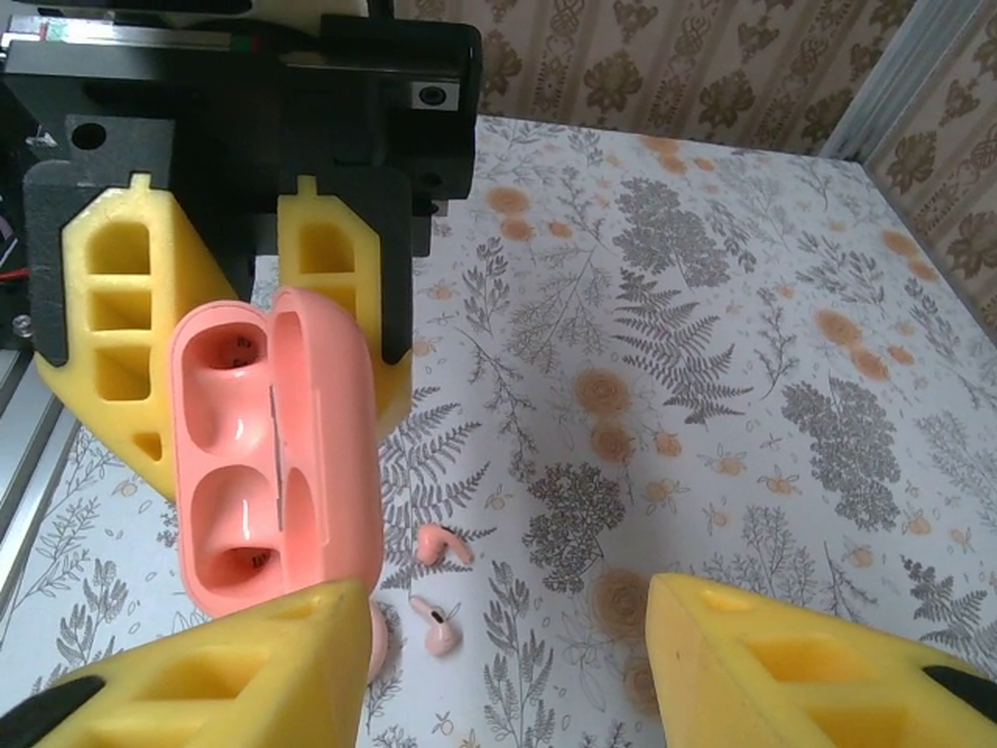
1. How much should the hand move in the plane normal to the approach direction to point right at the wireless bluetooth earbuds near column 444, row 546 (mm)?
left: 32 millimeters and down: 158 millimeters
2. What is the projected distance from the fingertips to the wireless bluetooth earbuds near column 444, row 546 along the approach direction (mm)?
approx. 196 millimeters
